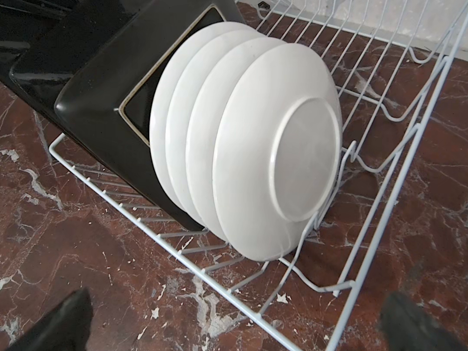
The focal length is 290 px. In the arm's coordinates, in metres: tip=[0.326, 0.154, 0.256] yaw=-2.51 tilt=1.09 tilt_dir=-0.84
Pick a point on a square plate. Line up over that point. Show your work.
Square plate: pixel (102, 106)
Spot straight below the gripper: (277, 338)
Error right in the picture: about -0.114 m
Error up in the picture: about 0.142 m
Picture right, in the arm's axes = (cos(yaw), sin(yaw)) = (cos(-2.51), sin(-2.51)) = (-0.807, -0.590)
Picture up, in the arm's axes = (-sin(yaw), cos(yaw)) = (0.590, -0.807)
Move = error right * picture right + error up * picture up = -0.114 * (-0.807, -0.590) + 0.142 * (0.590, -0.807) = (0.176, -0.047) m
Target = tip + move = (0.326, 0.154) + (0.176, -0.047) = (0.502, 0.107) m
Length of the move = sqrt(0.176^2 + (-0.047)^2) = 0.182 m
Already lined up (within 0.02 m)? 0.182 >= 0.02, so no
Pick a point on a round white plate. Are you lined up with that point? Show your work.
Round white plate: pixel (279, 135)
Spot straight below the gripper: (277, 338)
Error right in the picture: about 0.023 m
Error up in the picture: about 0.126 m
Picture right, in the arm's axes = (cos(yaw), sin(yaw)) = (cos(-2.51), sin(-2.51)) = (-0.807, -0.590)
Picture up, in the arm's axes = (-sin(yaw), cos(yaw)) = (0.590, -0.807)
Move = error right * picture right + error up * picture up = 0.023 * (-0.807, -0.590) + 0.126 * (0.590, -0.807) = (0.056, -0.115) m
Target = tip + move = (0.326, 0.154) + (0.056, -0.115) = (0.382, 0.039) m
Length of the move = sqrt(0.056^2 + (-0.115)^2) = 0.128 m
Lined up (within 0.02 m)? 0.128 >= 0.02, so no
